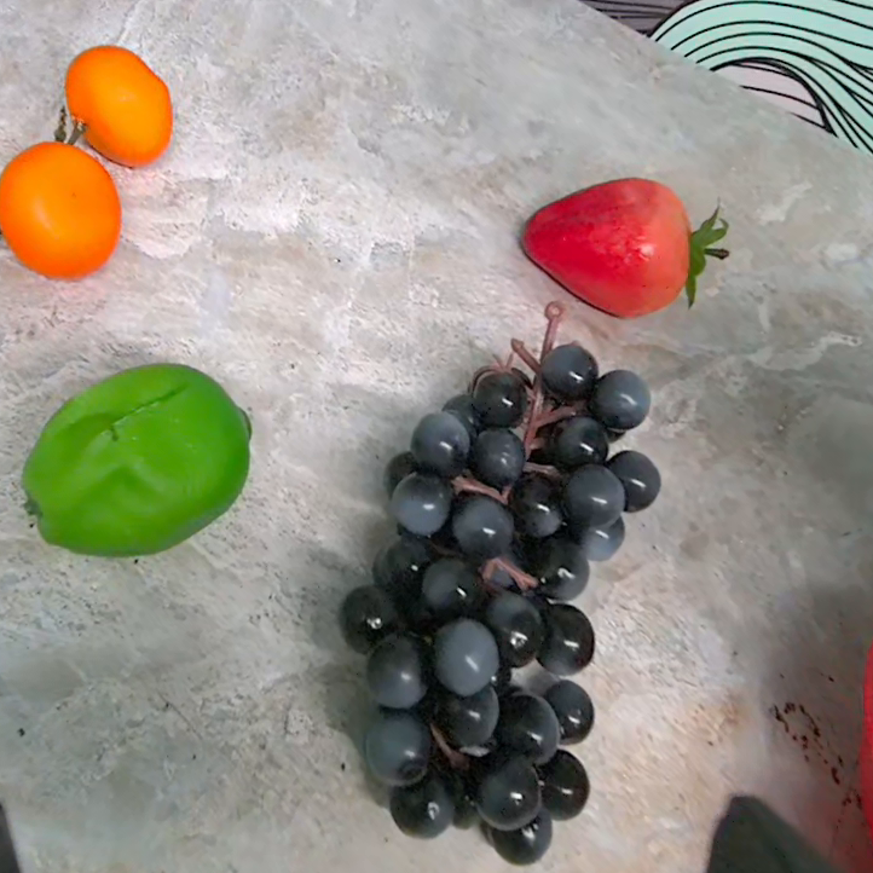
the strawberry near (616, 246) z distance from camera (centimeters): 35.5
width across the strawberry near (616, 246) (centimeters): 7.2
